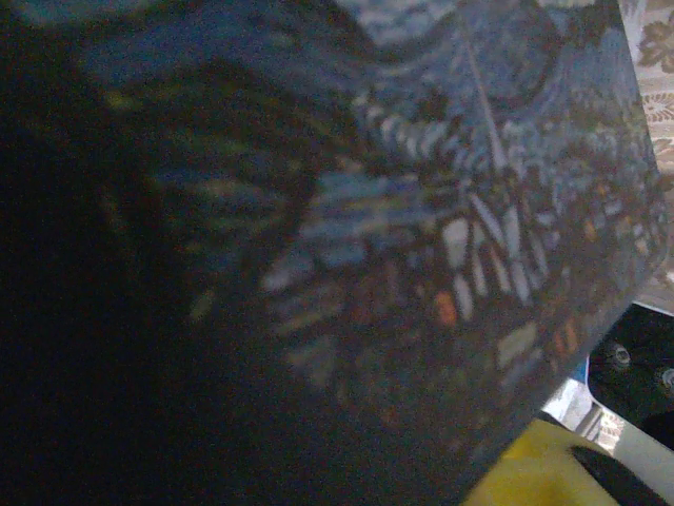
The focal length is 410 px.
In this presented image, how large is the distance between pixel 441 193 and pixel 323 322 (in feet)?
0.076

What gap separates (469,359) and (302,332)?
0.025 meters

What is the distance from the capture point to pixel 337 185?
45mm

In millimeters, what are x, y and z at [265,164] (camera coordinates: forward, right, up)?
(41, -7, 9)

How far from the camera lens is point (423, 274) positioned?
0.168 feet

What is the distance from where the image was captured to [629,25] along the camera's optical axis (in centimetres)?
40.5

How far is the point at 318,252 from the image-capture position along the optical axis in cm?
4.4

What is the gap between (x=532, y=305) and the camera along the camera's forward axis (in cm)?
6.3

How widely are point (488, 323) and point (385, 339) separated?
18mm

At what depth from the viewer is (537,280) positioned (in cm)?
6.4

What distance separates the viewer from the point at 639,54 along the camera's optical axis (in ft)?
1.588

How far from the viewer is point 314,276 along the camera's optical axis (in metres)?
0.044

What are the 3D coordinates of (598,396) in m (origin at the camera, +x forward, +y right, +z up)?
(0.142, 0.090, -0.050)

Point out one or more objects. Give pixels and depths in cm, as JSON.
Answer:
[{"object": "tin", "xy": [421, 264], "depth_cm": 5.1}]

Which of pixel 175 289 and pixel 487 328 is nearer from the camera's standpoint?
pixel 175 289
